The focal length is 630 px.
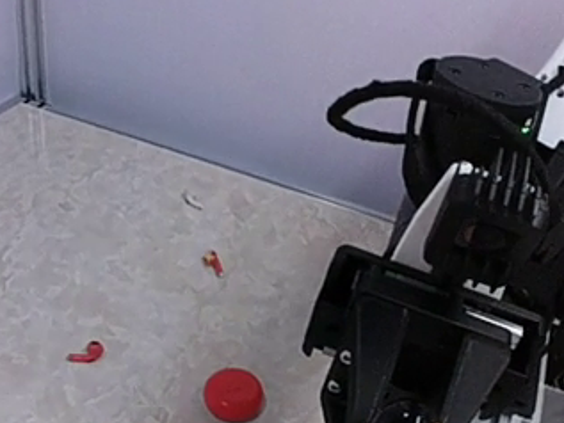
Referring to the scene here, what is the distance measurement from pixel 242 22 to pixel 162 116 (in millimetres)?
206

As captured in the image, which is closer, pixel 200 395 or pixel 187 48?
pixel 200 395

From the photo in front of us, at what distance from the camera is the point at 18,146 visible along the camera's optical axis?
800mm

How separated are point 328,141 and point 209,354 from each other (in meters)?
0.374

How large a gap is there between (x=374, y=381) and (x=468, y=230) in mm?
66

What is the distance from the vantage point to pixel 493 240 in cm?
20.9

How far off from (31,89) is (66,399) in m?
0.635

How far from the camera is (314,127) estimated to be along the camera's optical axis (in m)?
0.827

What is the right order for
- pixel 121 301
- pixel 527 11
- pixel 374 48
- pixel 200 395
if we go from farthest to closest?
pixel 374 48 > pixel 527 11 > pixel 121 301 > pixel 200 395

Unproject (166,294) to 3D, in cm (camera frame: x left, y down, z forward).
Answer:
(11.4, 8.2, 61.4)

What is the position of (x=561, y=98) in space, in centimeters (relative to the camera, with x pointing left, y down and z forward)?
(-17.5, -6.9, 36.3)

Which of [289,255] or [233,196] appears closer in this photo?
[289,255]

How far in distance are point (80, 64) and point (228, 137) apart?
26.7cm

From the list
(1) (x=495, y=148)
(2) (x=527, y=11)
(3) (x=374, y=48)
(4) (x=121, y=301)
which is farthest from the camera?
(3) (x=374, y=48)

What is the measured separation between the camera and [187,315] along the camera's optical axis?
23.32 inches

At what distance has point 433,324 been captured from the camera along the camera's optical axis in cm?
24.7

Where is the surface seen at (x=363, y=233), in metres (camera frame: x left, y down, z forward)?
(-0.097, 0.026, 0.739)

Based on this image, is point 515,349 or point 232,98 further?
point 232,98

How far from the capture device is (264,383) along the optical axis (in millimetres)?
539

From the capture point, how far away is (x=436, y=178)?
30.7 cm

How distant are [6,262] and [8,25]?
1.458 ft

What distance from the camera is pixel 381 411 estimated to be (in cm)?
20.3

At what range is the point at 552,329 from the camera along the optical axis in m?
0.624
